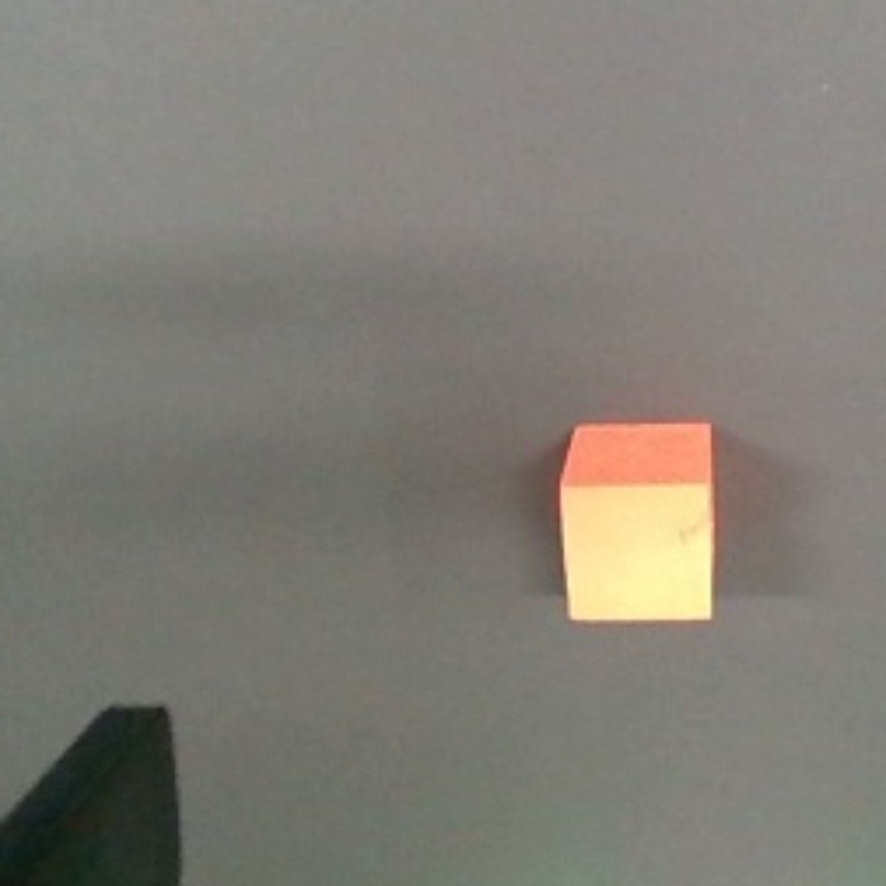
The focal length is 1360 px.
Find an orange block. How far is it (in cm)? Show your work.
Pixel: (639, 481)
Edges: (637, 425), (637, 621)
Apparent size = 621 - 425 = 196 px
True size ≈ 8.2 cm
Distance = focal length × true size / apparent size = 1360 × 8.2 / 196 = 56.9 cm
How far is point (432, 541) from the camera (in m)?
0.62
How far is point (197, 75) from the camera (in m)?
0.57
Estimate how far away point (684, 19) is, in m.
0.55
